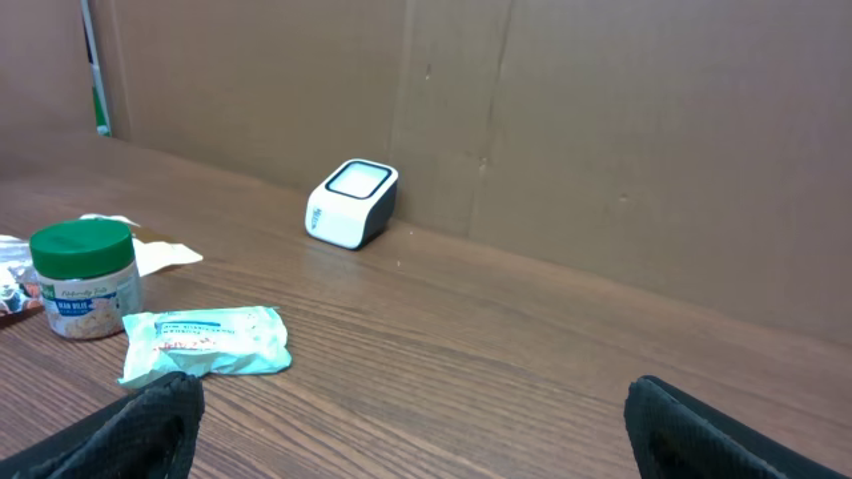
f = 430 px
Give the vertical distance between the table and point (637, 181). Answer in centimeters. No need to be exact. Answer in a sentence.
It's 14 centimeters up.
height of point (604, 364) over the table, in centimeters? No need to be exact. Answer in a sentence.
It's 0 centimeters up.
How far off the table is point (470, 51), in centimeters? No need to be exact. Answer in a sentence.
Its height is 26 centimeters.
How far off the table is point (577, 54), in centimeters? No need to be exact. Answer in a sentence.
Its height is 28 centimeters.
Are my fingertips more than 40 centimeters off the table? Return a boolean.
false
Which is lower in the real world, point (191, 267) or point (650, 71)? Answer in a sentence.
It's point (191, 267).
